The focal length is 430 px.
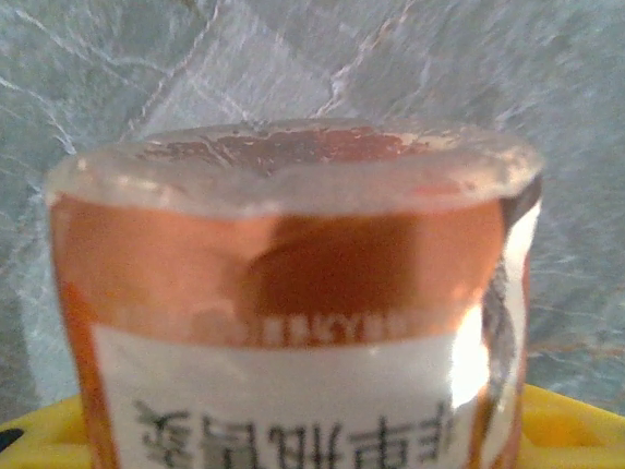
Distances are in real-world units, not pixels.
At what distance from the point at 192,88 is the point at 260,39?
0.063 feet

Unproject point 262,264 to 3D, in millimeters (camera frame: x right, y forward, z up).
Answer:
(-5, 47, -3)

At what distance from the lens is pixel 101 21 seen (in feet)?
0.31

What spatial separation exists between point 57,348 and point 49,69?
0.213 feet

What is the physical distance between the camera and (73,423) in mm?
67

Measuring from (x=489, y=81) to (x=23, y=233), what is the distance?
0.12 metres

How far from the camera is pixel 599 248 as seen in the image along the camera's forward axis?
114 mm

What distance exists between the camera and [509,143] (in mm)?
107

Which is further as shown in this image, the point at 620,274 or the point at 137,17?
the point at 620,274

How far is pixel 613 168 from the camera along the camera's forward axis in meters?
0.11

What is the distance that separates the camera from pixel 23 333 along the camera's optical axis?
10.3cm

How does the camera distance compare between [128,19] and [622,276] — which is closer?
[128,19]

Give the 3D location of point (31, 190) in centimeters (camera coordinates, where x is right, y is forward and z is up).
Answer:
(-6.4, 9.8, 1.0)

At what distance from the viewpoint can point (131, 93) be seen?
9.7cm

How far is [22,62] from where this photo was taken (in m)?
0.09
